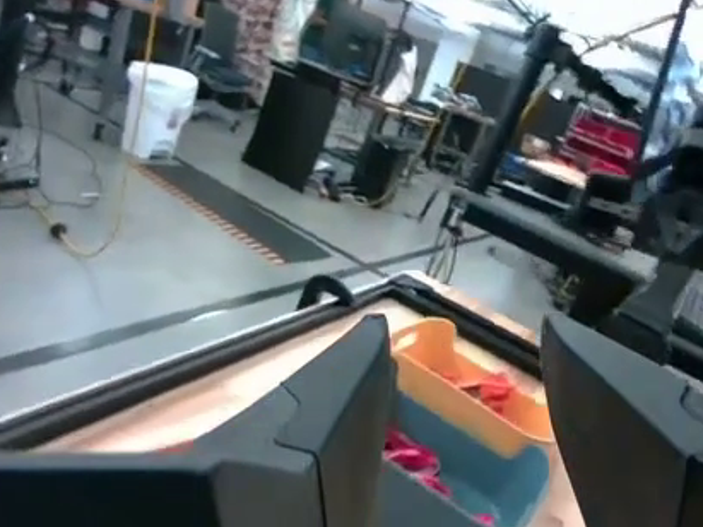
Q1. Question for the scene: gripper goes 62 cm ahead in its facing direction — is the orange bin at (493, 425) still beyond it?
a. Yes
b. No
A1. b

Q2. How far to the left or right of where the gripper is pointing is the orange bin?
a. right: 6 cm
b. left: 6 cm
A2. a

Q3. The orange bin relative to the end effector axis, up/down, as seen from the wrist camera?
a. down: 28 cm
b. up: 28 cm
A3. a

